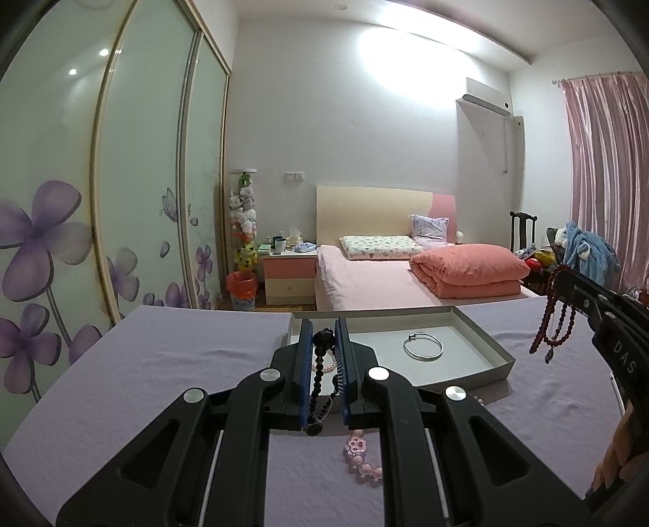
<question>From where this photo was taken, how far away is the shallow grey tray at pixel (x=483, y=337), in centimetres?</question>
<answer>Roughly 34.3 cm</answer>
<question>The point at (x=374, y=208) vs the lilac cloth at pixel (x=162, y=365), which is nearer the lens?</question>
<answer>The lilac cloth at pixel (x=162, y=365)</answer>
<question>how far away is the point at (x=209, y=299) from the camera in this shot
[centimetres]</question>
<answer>Roughly 181.8 cm</answer>
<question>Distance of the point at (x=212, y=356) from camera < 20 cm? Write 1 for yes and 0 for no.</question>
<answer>0</answer>
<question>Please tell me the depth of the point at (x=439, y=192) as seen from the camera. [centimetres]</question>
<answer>Roughly 234.0 cm</answer>
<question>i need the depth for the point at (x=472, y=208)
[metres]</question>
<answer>Roughly 2.419 m</answer>
